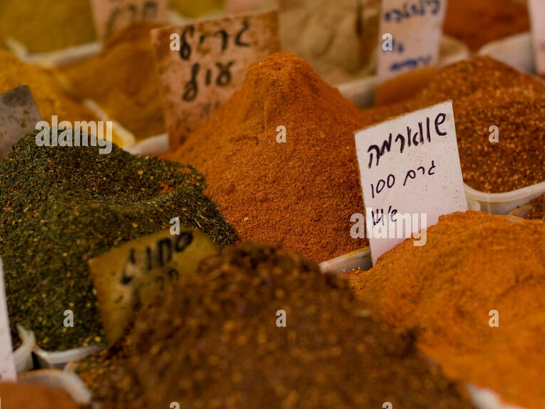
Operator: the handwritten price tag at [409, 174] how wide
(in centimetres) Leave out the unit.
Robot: 8.2
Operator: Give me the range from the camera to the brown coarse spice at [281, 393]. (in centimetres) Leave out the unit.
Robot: 77.2
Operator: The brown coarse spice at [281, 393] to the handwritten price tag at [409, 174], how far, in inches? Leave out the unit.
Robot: 10.6
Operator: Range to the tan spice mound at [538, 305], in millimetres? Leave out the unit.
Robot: 883
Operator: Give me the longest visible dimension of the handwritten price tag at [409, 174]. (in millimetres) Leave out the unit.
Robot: 120
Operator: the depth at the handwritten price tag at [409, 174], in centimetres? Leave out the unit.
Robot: 98.9
